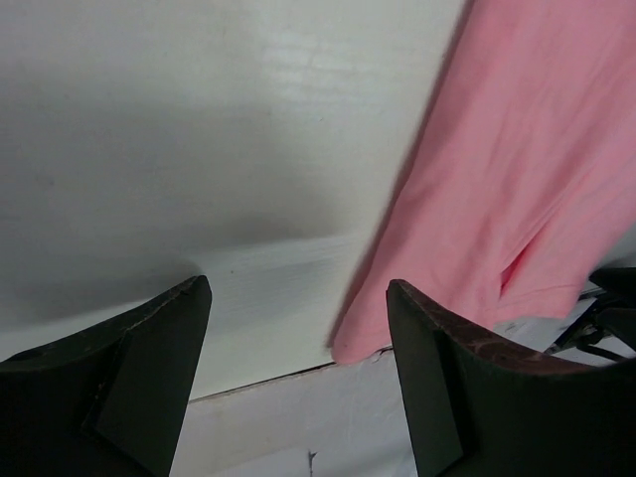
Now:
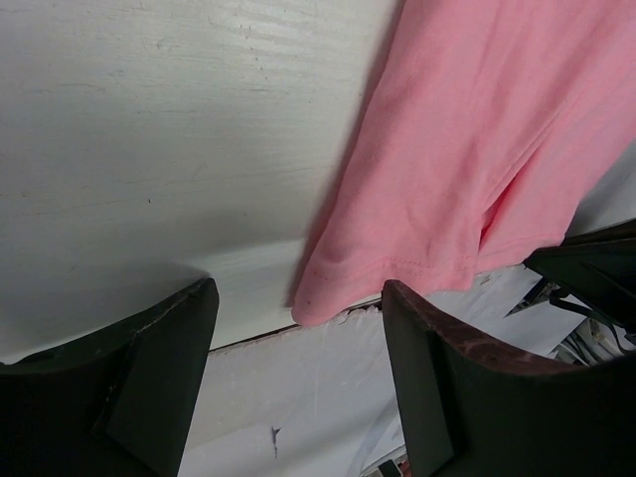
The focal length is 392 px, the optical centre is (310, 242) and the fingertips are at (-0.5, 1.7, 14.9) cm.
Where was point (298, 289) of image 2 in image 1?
[337, 334]
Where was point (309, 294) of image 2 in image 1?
[346, 339]
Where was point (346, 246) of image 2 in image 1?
[377, 303]
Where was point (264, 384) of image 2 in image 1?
[305, 411]
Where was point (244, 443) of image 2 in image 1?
[284, 464]
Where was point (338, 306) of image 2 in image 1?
[372, 348]
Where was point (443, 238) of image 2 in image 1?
[464, 295]
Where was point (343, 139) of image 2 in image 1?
[377, 222]
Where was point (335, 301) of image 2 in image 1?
[369, 344]
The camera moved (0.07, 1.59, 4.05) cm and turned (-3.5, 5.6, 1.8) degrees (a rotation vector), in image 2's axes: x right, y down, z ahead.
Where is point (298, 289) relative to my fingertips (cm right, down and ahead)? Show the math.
In image 1: (337, 334)
Lens distortion: small
Without the rotation = (337, 334) rotated by (3.5, -5.6, -1.8) degrees = (301, 309)
Shift in y = 309 - 289 = 20 px
Pixels from centre = 309 - 242 = 67 px
Depth = (focal length × move down - pixels from centre × move ahead) / shift = (392 × 1.59 - 67 × 4.05) / 20 = (623.28 - 271.35) / 20 = 351.93 / 20 = 17.6 cm
Right of the camera = (x - centre x) × depth / focal length = (298 - 310) × 17.6 / 392 = -0.5 cm
Down from the camera = (y - centre y) × depth / focal length = (289 - 242) × 17.6 / 392 = 2.1 cm
Offset = (right, down, depth) - fingertips = (-0.5, 2.1, 17.6) - (-0.5, 1.7, 14.9) = (0.0, 0.4, 2.7) cm
Is that point where the fingertips would close? no
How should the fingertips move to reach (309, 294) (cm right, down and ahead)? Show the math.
In image 1: (346, 339)
Lens distortion: small
Without the rotation = (346, 339) rotated by (3.5, -5.6, -1.8) degrees = (310, 313)
Shift in y = 313 - 294 = 19 px
Pixels from centre = 313 - 242 = 71 px
Depth = (focal length × move down - pixels from centre × move ahead) / shift = (392 × 1.59 - 71 × 4.05) / 19 = (623.28 - 287.55) / 19 = 335.73 / 19 = 17.7 cm
Right of the camera = (x - centre x) × depth / focal length = (309 - 310) × 17.7 / 392 = 0.0 cm
Down from the camera = (y - centre y) × depth / focal length = (294 - 242) × 17.7 / 392 = 2.3 cm
Offset = (right, down, depth) - fingertips = (0.0, 2.3, 17.7) - (-0.5, 1.7, 14.9) = (0.5, 0.6, 2.8) cm
Is that point where the fingertips would close? no
